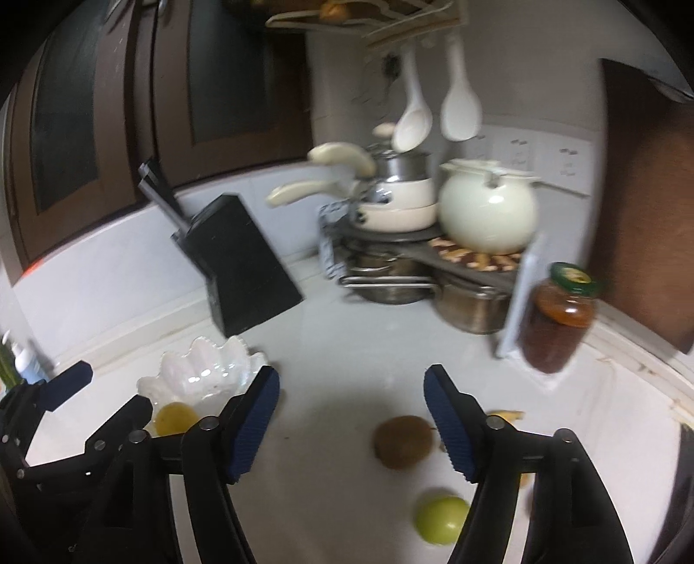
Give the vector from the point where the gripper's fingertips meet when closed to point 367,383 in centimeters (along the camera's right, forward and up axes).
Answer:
(2.1, 21.3, -7.6)

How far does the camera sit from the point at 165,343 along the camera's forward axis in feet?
1.407

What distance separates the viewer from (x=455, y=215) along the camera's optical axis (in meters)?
0.348

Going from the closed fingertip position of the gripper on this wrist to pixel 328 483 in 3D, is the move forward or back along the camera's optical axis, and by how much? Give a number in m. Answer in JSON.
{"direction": "forward", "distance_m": 0.096}

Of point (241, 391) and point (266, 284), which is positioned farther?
point (266, 284)

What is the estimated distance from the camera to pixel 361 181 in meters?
0.427

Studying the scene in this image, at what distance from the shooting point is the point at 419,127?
35.1 centimetres

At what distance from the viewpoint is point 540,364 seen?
0.306 meters

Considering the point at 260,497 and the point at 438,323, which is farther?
the point at 438,323

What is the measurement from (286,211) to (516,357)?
0.503m

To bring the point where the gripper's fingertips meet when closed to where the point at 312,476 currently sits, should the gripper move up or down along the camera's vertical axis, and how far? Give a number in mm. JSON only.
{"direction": "down", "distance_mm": 149}

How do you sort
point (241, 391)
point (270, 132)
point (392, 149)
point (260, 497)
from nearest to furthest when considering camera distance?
point (260, 497), point (241, 391), point (392, 149), point (270, 132)

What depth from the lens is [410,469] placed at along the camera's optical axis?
23.2 centimetres

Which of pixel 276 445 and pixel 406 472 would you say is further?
pixel 276 445

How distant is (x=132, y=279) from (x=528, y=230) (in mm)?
666

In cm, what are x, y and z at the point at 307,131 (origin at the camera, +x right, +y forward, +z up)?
(-10.1, 53.0, 38.6)

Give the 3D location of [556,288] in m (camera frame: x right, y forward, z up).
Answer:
(0.262, 0.268, 0.012)

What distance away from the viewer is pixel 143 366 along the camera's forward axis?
37.2 cm

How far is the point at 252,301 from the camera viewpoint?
1.439 feet

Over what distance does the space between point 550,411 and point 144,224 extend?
693 mm

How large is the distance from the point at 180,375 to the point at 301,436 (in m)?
0.192

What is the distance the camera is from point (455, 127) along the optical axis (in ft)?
1.074

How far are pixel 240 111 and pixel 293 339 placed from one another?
48.1 cm

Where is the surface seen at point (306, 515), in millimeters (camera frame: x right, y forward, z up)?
(-43, 194, -210)

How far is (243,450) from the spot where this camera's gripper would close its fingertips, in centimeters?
6.9

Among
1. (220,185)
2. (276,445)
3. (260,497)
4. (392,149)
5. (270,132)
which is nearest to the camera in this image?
(260,497)

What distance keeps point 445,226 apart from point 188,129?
0.518 m
